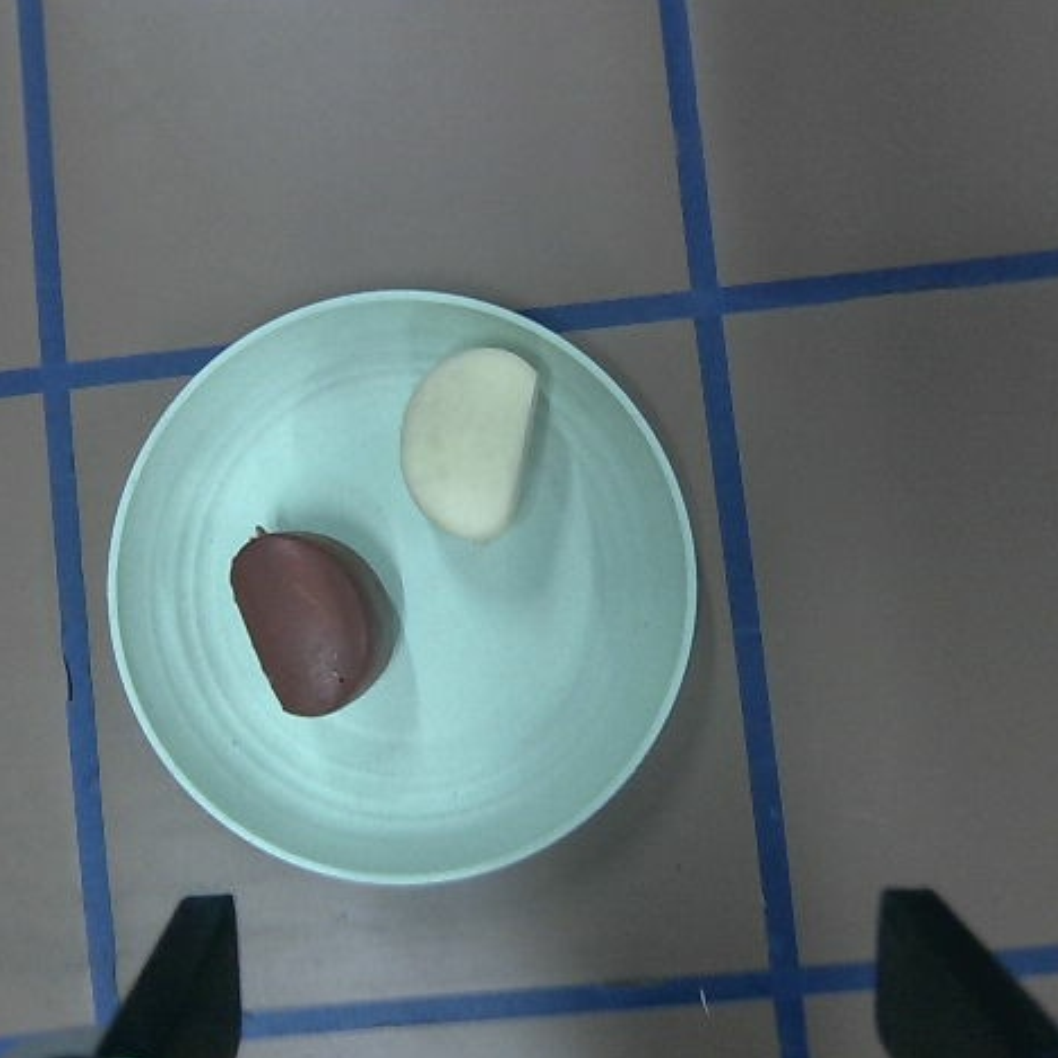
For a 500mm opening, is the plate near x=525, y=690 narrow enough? Yes
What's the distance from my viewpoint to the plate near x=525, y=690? About 0.371m
